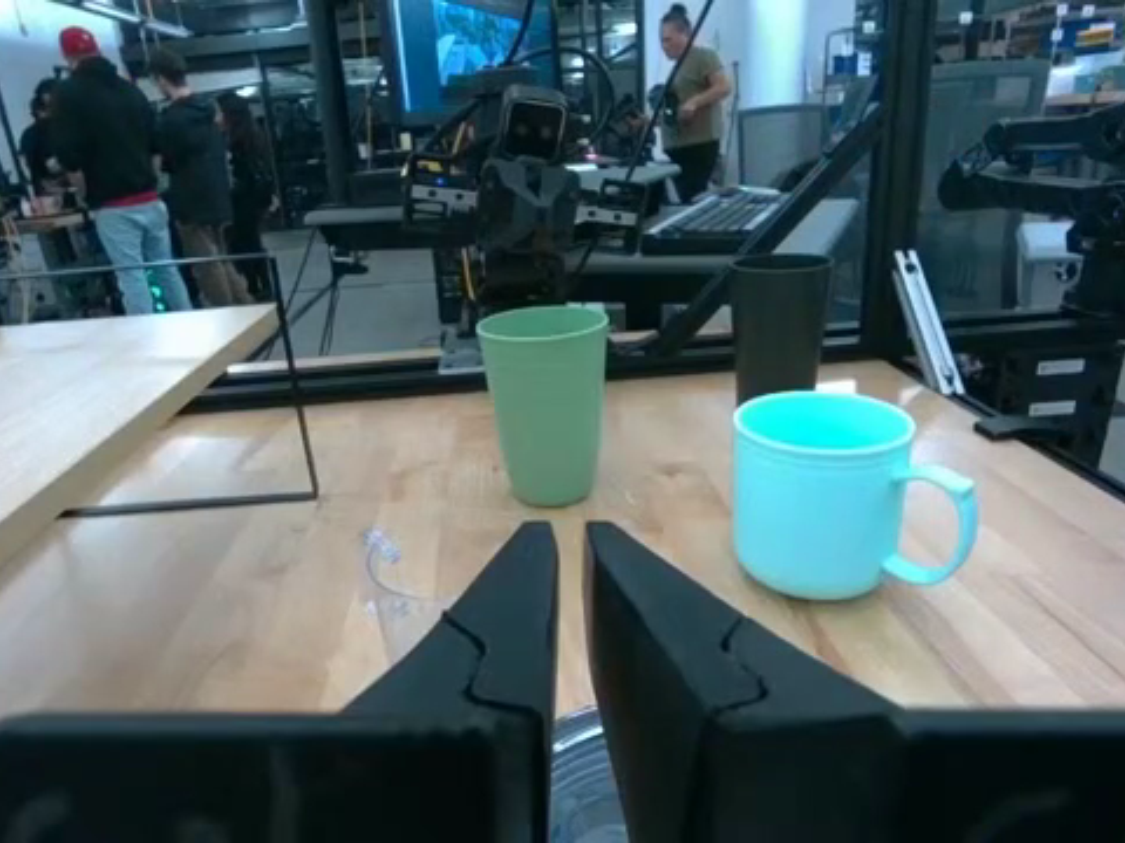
### Using top-left origin pixel coordinates, which of the black tumbler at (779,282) or the green cup has the minimum vertical coordinate?
the black tumbler

### From the camera's view, which of the two is not the rightmost: the green cup or the mug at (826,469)?
the green cup

### Which of the green cup or the black tumbler leaves more empty space between itself and the top of the image?
the green cup

### Tap the mug on its right side, camera view. Does the mug end up closer or farther, relative to the green cup?
closer

### In a camera coordinate system whose z axis points into the scene, would the black tumbler sit at a lower z than the mug?
no

